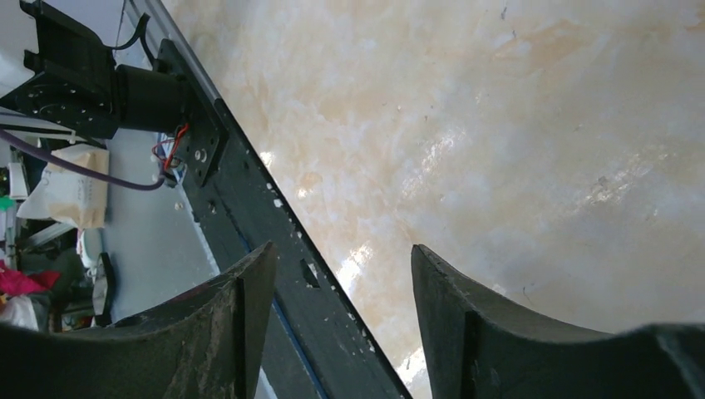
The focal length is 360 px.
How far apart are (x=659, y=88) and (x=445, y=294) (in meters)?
0.110

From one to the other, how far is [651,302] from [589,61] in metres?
0.094

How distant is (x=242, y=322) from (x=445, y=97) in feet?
0.472

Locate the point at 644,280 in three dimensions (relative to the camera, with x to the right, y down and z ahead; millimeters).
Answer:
(106, 29, 130)

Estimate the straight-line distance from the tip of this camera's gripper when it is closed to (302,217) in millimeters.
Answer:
123

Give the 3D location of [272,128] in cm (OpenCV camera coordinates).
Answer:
(-6.5, -5.9, 29.1)

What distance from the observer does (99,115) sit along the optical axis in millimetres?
312

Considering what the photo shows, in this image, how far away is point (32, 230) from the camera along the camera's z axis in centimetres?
252.0

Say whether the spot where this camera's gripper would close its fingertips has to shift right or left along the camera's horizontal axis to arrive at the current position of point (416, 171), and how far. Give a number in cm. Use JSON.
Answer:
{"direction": "right", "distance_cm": 3.9}

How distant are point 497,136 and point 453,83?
0.037 meters

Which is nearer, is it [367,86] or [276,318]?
[367,86]

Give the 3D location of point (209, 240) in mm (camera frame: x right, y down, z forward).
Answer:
(-142, 39, 357)

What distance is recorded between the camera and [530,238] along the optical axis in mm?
157

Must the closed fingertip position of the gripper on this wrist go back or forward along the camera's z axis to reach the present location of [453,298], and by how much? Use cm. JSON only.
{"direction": "back", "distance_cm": 5.9}

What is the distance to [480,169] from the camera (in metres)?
0.172

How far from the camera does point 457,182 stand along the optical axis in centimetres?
18.0

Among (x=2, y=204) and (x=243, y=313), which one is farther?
(x=2, y=204)

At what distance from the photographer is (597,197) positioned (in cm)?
13.9

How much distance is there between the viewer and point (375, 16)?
0.214 m

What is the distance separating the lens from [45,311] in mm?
2149

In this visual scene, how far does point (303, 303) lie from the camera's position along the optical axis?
26.5 cm

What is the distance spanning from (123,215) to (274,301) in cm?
41.9

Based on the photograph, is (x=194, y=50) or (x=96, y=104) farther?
(x=194, y=50)

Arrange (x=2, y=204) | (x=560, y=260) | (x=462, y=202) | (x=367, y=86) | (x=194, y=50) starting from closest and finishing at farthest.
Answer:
(x=560, y=260) < (x=462, y=202) < (x=367, y=86) < (x=194, y=50) < (x=2, y=204)

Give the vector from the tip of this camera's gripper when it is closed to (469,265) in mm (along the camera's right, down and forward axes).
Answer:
(61, 11, 28)

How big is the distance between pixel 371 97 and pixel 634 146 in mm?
134

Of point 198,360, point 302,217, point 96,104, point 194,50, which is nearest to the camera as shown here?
point 198,360
